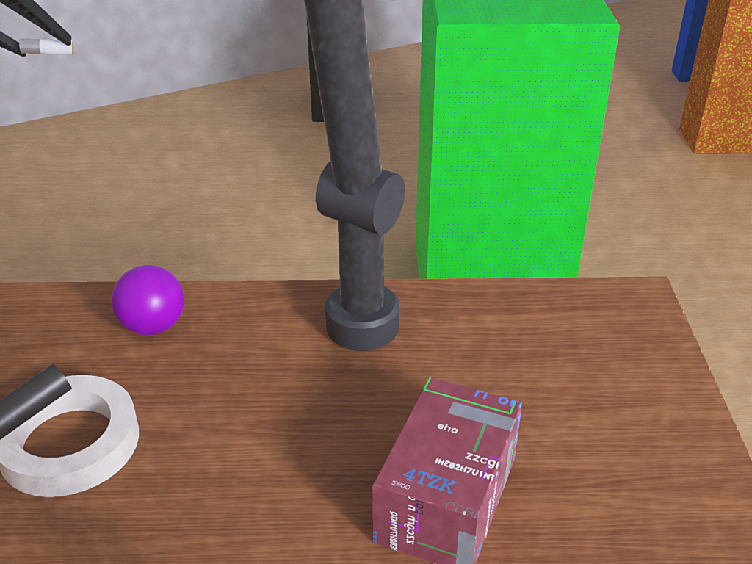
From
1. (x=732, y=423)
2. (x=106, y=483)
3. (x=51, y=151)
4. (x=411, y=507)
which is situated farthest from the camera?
(x=51, y=151)

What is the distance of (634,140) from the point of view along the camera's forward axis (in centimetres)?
282.8

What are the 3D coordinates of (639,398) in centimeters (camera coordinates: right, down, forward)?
(23.3, 10.3, 77.5)

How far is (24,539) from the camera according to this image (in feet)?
2.16

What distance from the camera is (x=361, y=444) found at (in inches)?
28.84

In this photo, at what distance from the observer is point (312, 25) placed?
62.9cm

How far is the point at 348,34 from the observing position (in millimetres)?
628

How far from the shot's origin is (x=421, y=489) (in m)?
0.61

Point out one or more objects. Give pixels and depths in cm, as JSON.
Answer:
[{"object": "box", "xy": [446, 474], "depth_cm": 62.1}, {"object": "ball", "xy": [147, 299], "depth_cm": 80.3}]

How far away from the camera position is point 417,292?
89.7 centimetres

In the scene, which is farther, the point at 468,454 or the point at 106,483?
the point at 106,483

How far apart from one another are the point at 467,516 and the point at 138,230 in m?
1.98

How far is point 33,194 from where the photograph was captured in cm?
257.4

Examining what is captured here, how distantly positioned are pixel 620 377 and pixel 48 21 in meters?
0.63

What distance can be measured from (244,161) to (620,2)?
2041 millimetres

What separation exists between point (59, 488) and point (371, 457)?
0.809 feet

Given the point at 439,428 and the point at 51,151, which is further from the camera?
the point at 51,151

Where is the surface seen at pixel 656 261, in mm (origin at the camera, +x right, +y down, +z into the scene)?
(736, -53, 2296)
